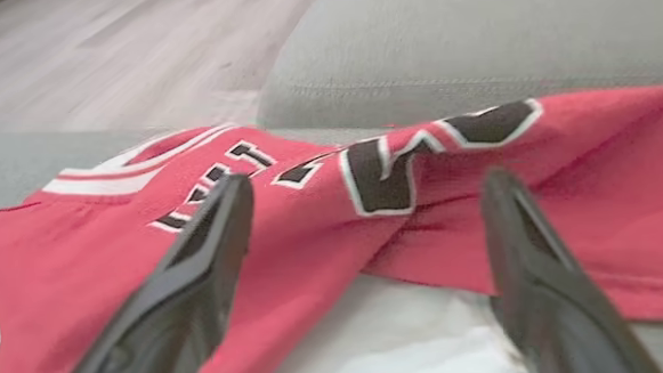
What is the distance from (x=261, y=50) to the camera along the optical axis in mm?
1480

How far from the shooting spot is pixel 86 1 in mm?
2166

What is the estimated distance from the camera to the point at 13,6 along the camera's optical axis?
2.272 metres

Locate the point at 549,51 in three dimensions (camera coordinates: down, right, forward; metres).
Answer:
(-0.115, 0.187, 0.468)

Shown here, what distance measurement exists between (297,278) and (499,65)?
1.109 feet

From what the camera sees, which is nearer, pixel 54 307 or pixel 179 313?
pixel 179 313

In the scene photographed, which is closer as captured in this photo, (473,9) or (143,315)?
(143,315)

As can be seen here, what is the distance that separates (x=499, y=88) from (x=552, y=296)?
1.366ft

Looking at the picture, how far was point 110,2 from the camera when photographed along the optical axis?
2.082m

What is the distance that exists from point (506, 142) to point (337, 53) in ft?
1.156

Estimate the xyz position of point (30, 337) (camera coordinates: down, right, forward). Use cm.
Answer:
(5.8, -11.7, 22.8)

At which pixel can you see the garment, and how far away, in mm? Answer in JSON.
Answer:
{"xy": [632, 203], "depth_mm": 226}

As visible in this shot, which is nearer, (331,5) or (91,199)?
(91,199)

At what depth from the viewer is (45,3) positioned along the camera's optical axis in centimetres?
222.7

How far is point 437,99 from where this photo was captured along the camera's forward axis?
1.602 feet

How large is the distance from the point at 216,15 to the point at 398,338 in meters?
1.720

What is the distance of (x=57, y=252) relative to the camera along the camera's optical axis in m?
0.289

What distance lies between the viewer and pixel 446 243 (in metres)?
0.226
